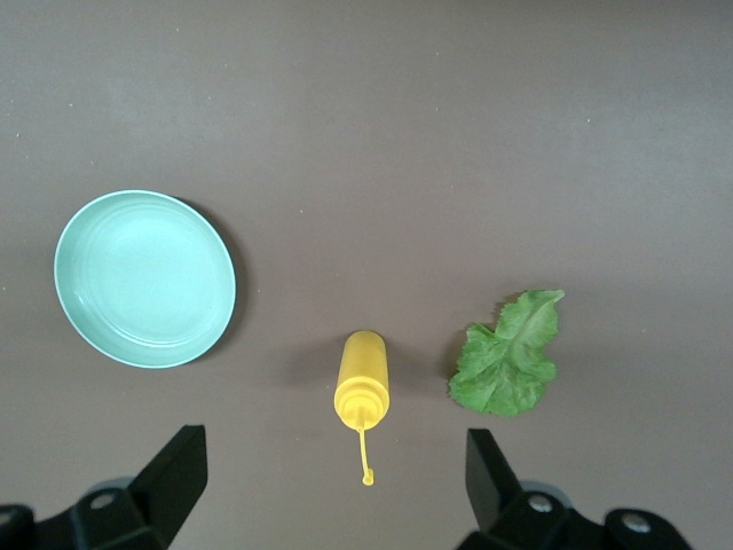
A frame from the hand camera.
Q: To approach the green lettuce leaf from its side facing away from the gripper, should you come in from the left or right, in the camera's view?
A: Right.
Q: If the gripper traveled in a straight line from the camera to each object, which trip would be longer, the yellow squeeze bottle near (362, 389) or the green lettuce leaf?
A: The green lettuce leaf.
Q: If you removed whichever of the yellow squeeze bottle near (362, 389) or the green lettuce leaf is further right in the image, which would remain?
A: The yellow squeeze bottle.
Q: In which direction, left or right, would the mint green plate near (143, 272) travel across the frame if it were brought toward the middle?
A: Right.
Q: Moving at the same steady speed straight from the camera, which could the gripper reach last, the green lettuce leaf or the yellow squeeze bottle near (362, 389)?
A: The green lettuce leaf.
